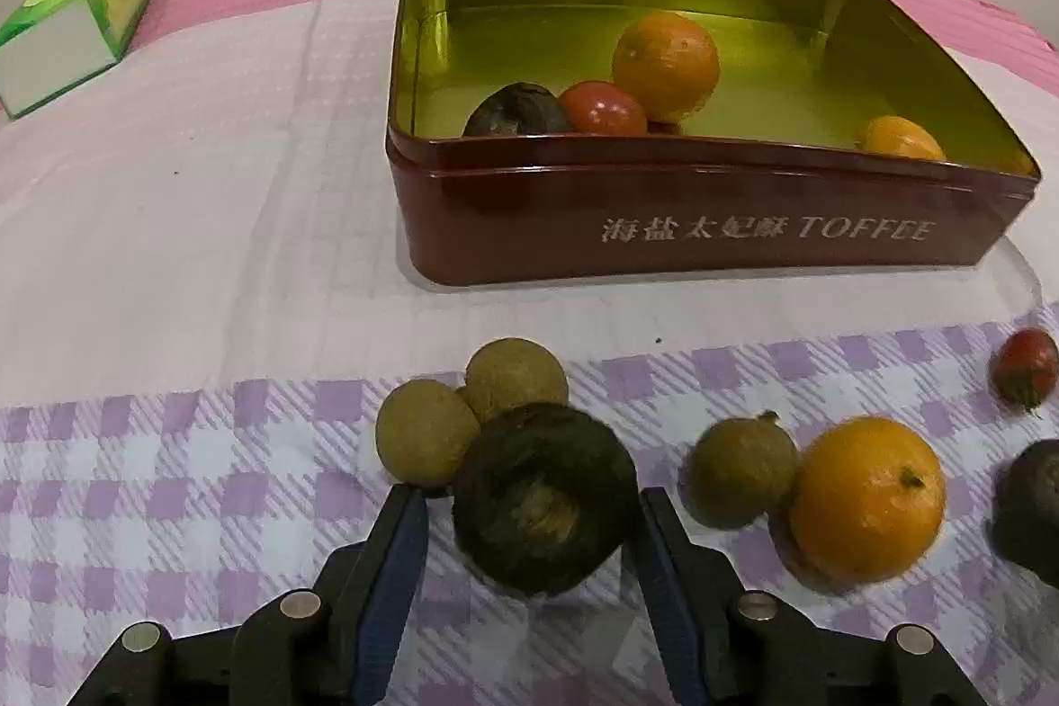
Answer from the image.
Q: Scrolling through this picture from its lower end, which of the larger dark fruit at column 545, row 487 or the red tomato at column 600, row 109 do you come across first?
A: The larger dark fruit.
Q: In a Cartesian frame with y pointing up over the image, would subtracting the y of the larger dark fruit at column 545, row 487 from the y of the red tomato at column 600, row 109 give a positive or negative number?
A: Positive.
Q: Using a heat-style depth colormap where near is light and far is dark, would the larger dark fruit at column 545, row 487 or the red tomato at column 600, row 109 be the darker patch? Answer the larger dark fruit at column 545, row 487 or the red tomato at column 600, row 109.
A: The red tomato.
